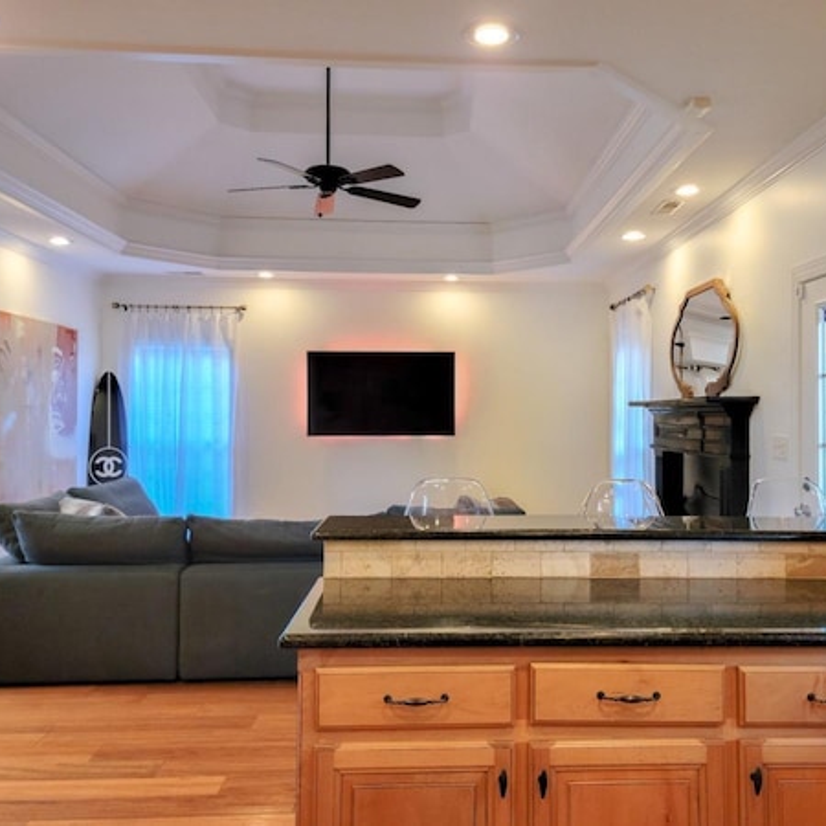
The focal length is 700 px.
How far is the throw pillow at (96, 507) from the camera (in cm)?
397.1
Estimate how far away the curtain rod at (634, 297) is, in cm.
565.6
